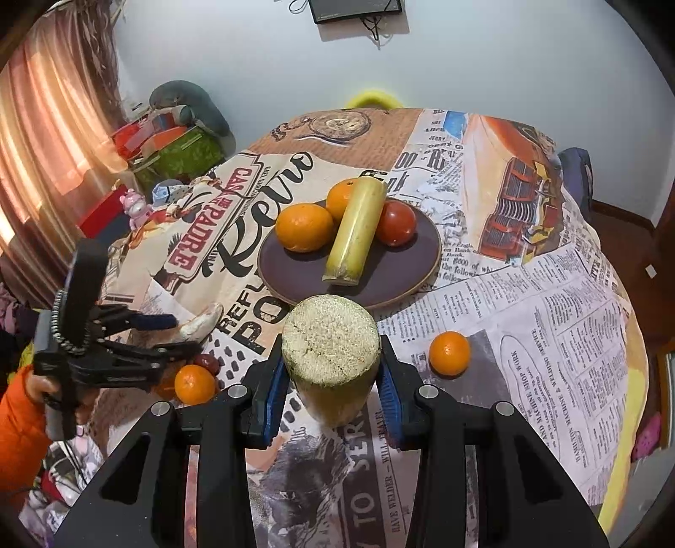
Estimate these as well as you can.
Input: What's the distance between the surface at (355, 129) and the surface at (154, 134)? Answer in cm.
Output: 131.5 cm
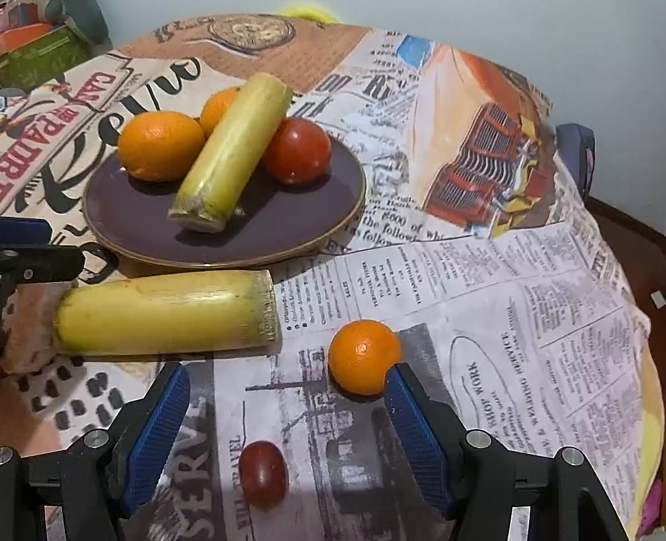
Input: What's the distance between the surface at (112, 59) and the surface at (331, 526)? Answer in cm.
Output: 56.6 cm
